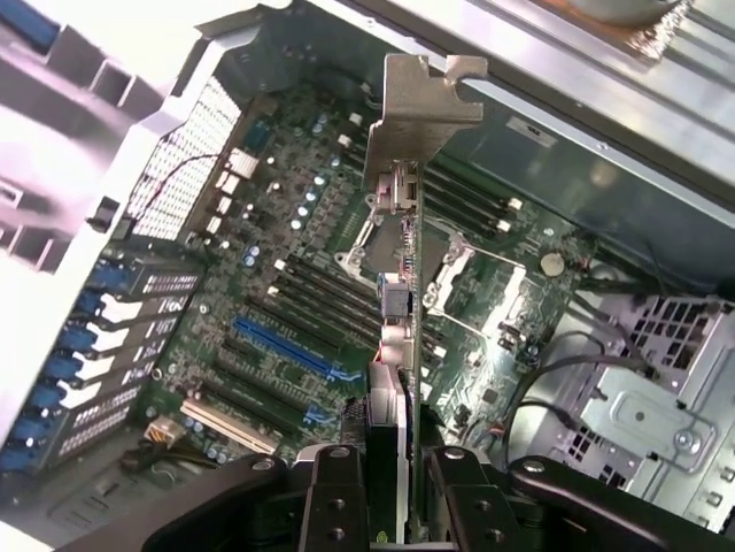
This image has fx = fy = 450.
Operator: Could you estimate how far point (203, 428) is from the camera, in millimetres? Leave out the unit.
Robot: 384
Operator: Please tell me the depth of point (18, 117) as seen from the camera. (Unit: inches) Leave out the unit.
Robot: 15.7
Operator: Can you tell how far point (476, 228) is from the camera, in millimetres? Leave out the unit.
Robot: 379
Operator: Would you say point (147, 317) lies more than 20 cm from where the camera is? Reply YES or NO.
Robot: YES
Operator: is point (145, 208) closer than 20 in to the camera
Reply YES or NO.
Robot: YES
